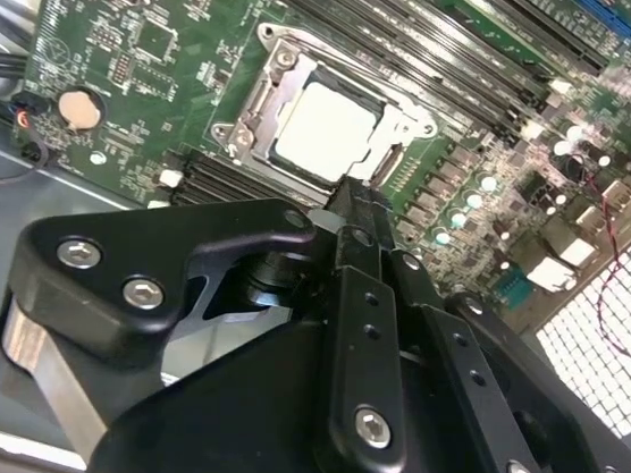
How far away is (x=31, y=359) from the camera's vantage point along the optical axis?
73 millimetres

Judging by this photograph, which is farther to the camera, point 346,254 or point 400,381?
point 346,254

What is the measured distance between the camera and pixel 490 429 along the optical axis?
7.0 centimetres

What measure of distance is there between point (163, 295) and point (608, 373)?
0.732 feet

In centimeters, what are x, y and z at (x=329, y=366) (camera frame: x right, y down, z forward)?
(0.2, 2.1, 7.2)

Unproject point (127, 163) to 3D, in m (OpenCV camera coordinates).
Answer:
(-0.103, -0.040, 0.248)

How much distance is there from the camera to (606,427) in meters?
0.088

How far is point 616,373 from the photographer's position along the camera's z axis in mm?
208

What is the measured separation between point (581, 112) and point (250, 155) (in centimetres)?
17.6

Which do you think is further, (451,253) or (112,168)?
(451,253)

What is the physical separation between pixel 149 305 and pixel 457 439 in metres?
0.053

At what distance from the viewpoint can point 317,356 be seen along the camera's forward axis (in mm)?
80

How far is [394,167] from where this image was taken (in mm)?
238

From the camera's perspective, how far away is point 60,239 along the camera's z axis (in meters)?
0.072

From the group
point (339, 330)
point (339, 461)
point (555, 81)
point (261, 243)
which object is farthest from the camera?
point (555, 81)

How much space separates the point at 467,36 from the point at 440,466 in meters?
0.198

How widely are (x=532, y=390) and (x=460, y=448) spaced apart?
3.4cm

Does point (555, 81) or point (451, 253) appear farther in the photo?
point (451, 253)

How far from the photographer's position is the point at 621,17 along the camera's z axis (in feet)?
0.629

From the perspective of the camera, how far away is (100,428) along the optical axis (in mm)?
62

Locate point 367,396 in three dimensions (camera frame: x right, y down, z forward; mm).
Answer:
(8, 24, 67)

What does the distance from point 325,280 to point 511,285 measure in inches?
8.33

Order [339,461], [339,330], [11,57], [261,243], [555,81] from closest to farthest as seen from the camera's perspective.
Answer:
[339,461] → [339,330] → [261,243] → [555,81] → [11,57]
